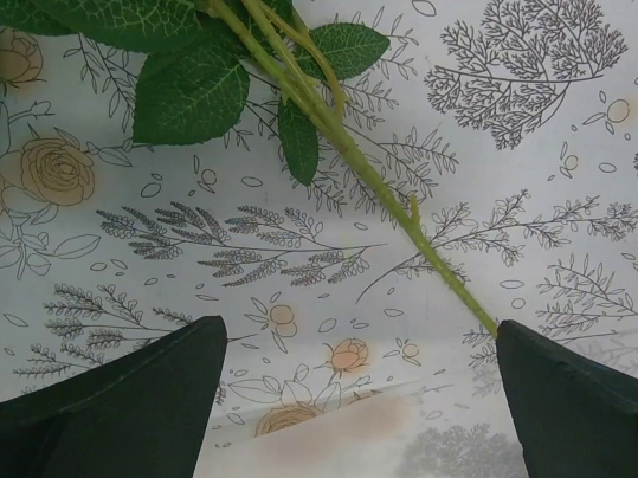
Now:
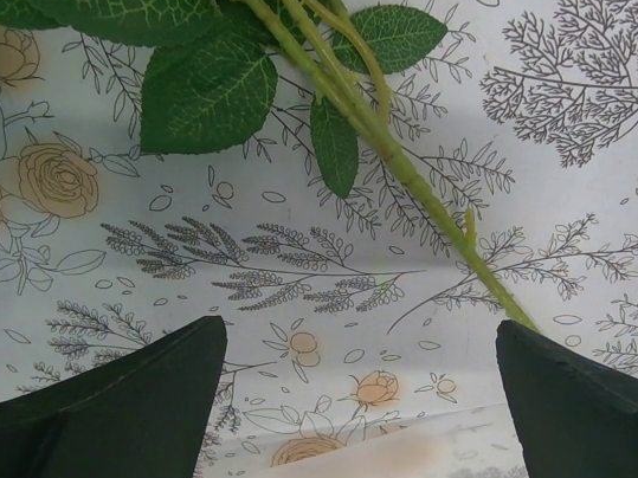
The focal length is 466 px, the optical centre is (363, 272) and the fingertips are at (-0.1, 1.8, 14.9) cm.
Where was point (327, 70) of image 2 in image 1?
[291, 76]
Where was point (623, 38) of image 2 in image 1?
[538, 41]
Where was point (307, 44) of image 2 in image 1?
[274, 54]
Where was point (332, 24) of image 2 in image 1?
[294, 38]
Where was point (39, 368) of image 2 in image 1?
[36, 350]
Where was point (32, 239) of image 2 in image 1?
[32, 226]
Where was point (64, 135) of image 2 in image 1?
[63, 130]
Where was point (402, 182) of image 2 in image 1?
[357, 172]
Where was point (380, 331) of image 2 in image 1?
[350, 301]
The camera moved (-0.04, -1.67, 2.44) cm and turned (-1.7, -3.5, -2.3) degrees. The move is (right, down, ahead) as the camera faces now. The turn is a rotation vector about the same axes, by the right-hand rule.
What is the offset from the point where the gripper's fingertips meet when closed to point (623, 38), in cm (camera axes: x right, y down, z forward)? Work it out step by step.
Match in image 1: (538, 41)
Lens distortion: small
Corrected for the turn = (538, 41) rotated by (1.7, 3.5, 2.3) degrees = (584, 25)
Shift in x = 584 − 623 = -39 px
Pixels from centre = 584 − 363 = 221 px
Depth = (focal length × move right − pixels from centre × move ahead) / shift = (466 × (-0.04) − 221 × 2.44) / (-39) = (-18.64 − 539.24) / (-39) = -557.88 / (-39) = 14.3 cm
Right of the camera ≈ 8.1 cm
Down from the camera ≈ -7.3 cm
From the fingertips = (right, down, depth) − fingertips = (8.1, -7.3, 14.3) − (-0.1, 1.8, 14.9) = (8.2, -9.1, -0.6) cm
Between the fingers? no
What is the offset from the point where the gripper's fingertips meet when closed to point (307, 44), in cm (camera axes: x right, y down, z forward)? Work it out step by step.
Match in image 1: (274, 54)
Lens distortion: small
Corrected for the turn = (274, 54) rotated by (1.7, 3.5, 2.3) degrees = (311, 36)
Shift in y = 36 − 44 = -8 px, too small to triangulate
Depth by eye ≈ 13.2 cm
Right of the camera = (x − centre x) × depth / focal length = (307 − 363) × 13.2 / 466 = -1.6 cm
Down from the camera = (y − centre y) × depth / focal length = (44 − 272) × 13.2 / 466 = -6.5 cm
From the fingertips = (right, down, depth) − fingertips = (-1.6, -6.5, 13.2) − (-0.1, 1.8, 14.9) = (-1.5, -8.3, -1.7) cm
Between the fingers? no
